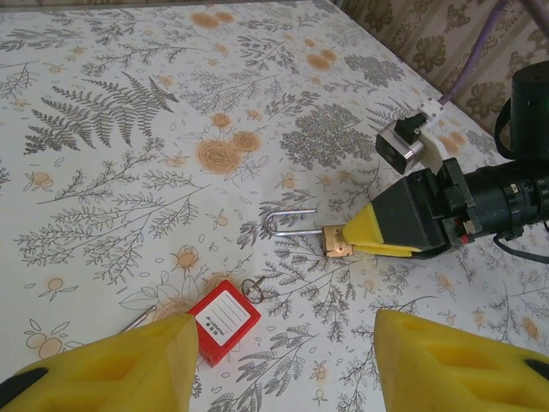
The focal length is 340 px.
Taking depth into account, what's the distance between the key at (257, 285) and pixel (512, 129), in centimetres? 23.7 centimetres
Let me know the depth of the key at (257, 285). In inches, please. 10.4 inches
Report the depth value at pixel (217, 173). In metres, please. 0.330 metres
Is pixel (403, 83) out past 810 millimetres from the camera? no
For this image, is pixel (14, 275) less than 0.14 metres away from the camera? no
